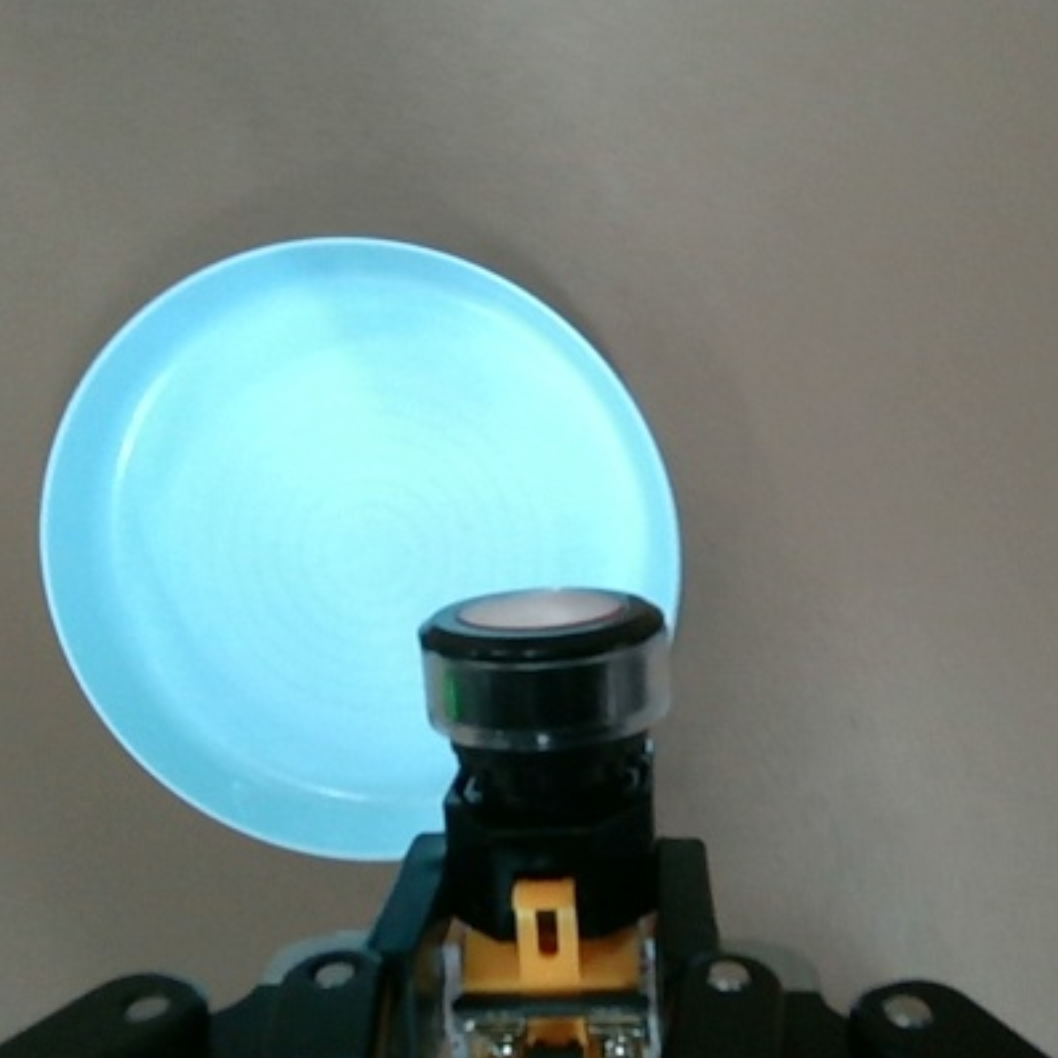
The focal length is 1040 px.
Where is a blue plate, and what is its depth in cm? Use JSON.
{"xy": [337, 438], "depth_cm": 30.7}
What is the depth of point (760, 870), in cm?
34.3
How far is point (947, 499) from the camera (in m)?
0.32
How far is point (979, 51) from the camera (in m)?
0.29
